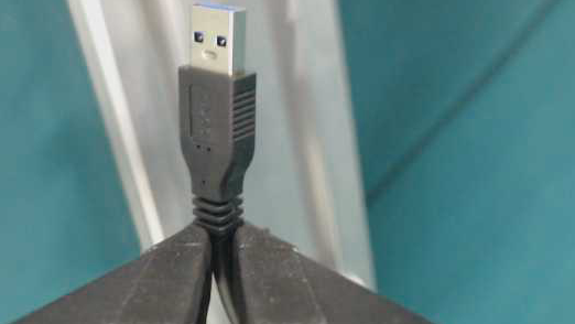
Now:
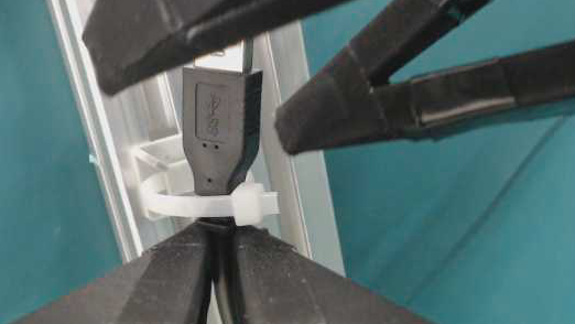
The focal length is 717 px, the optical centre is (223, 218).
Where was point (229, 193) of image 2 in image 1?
moved
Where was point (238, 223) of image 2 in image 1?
moved
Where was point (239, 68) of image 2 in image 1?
moved
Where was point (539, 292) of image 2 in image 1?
out of view
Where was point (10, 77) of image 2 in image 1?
out of view
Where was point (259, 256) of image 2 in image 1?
on the gripper
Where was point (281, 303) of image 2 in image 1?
on the gripper
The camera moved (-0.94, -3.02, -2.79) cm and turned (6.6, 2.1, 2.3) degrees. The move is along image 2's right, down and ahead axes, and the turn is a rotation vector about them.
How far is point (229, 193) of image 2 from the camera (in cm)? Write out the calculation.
Same point in image 1: it moved, so can't triangulate
Depth ~ 13.8 cm
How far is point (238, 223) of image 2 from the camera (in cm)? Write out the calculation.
Same point in image 1: it moved, so can't triangulate
Depth ~ 14.1 cm
